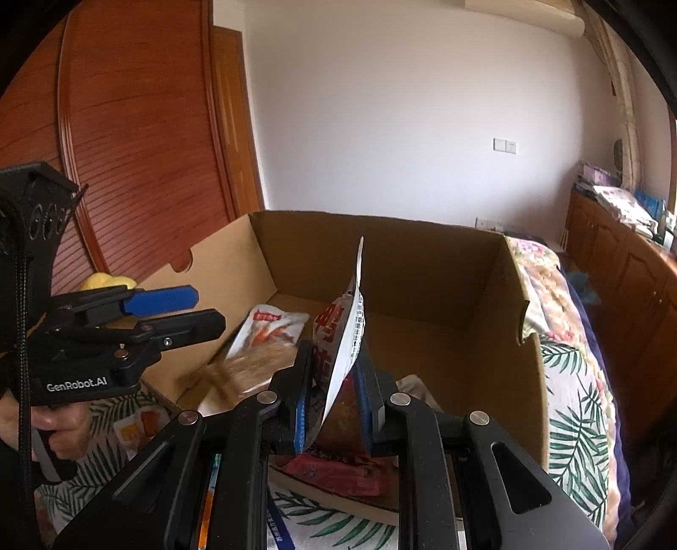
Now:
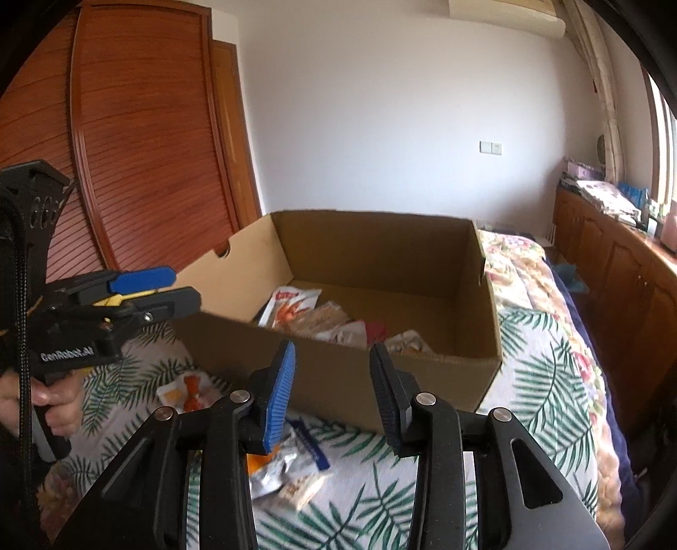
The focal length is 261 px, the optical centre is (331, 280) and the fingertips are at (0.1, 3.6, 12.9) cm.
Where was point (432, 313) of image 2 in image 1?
[441, 348]
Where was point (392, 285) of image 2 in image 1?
[395, 309]
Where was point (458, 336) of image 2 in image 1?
[471, 380]
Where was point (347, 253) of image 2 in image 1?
[341, 267]
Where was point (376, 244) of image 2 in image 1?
[378, 258]
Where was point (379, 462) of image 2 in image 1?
[355, 547]
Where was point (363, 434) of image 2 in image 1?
[339, 514]
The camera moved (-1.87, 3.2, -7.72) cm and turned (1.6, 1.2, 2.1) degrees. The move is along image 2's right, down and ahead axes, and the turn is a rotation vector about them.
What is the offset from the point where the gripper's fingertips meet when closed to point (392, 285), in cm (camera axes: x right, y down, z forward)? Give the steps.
Match in image 1: (395, 309)
Lens distortion: small
Without the rotation = (395, 309) rotated by (-1.6, -1.2, -2.1) degrees = (391, 314)
Shift in y = 314 - 285 = 29 px
Pixels from centre = 314 - 280 = 34 px
Depth = (focal length · move down - pixels from centre · move ahead) / shift = (261 · 3.2 - 34 · (-7.72)) / 29 = (835.2 - (-262.48)) / 29 = 1097.68 / 29 = 37.9 cm
Right of the camera ≈ 9.0 cm
Down from the camera ≈ 0.8 cm
From the fingertips = (right, down, depth) - fingertips = (9.0, 0.8, 37.9) - (0.1, 3.6, 12.9) = (8.9, -2.8, 25.0) cm
Between the fingers? no
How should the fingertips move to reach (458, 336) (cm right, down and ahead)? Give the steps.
Match in image 1: (471, 380)
Lens distortion: too large to triangulate
Estimated depth ≈ 26.7 cm
Right of the camera ≈ 14.4 cm
Down from the camera ≈ 6.4 cm
From the fingertips = (right, down, depth) - fingertips = (14.4, 6.4, 26.7) - (0.1, 3.6, 12.9) = (14.3, 2.8, 13.8) cm
Between the fingers? no
